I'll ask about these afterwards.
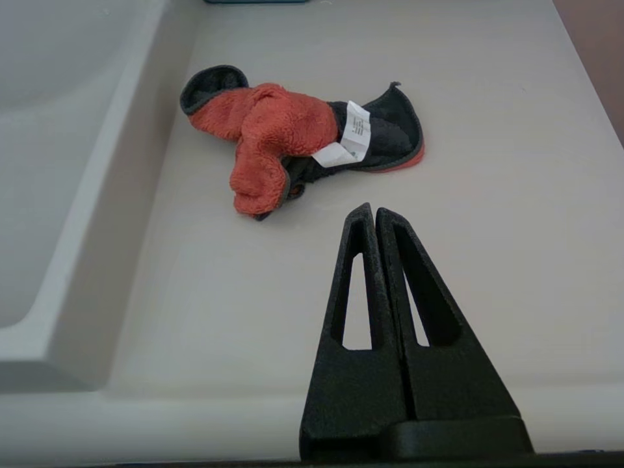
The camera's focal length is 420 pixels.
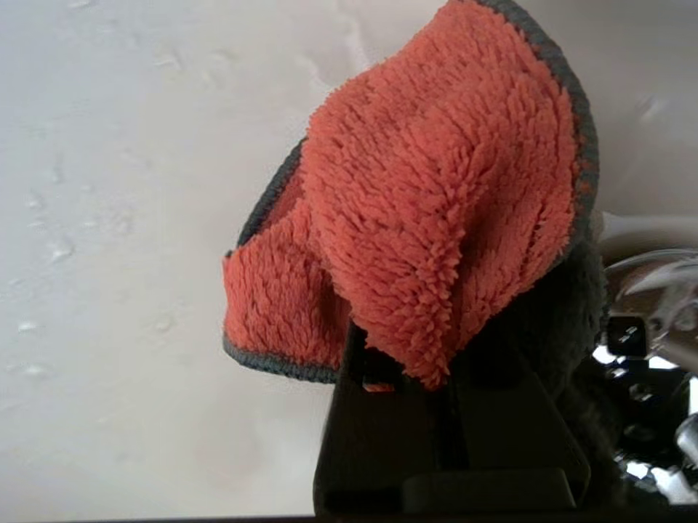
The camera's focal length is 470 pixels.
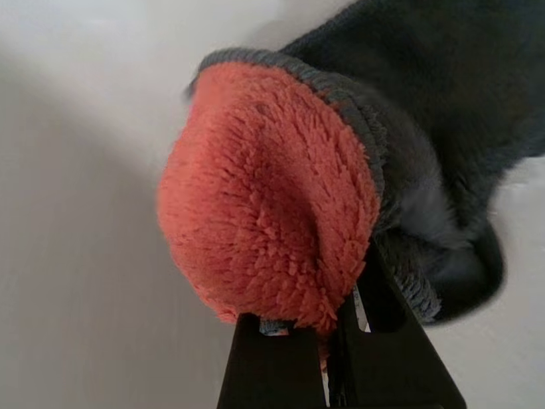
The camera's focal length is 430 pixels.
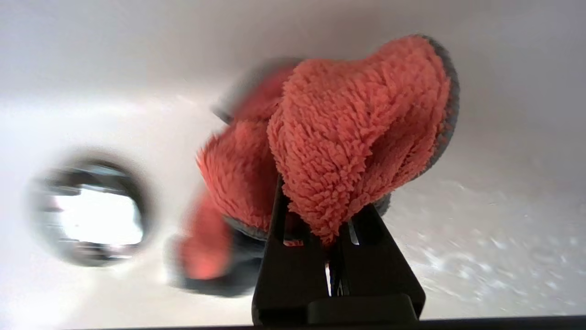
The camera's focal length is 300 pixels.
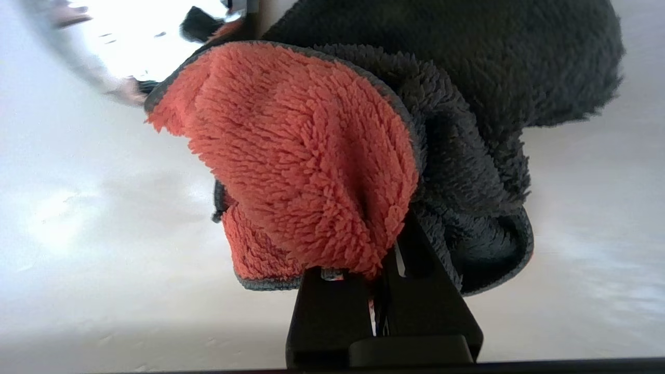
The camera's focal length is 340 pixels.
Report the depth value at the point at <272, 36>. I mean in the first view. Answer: I'd say 40.0 cm.
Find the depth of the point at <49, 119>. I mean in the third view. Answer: Roughly 19.1 cm.
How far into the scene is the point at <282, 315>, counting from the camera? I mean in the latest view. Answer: Roughly 18.8 cm from the viewpoint.
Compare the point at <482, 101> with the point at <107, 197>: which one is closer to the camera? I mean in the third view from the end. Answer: The point at <482, 101>, it seems.
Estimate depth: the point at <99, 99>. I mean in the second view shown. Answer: I'd say 14.8 cm.
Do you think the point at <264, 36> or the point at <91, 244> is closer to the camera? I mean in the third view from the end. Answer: The point at <264, 36> is the nearer one.
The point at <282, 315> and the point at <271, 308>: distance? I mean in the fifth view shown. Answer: Around 0.7 cm, point to point.
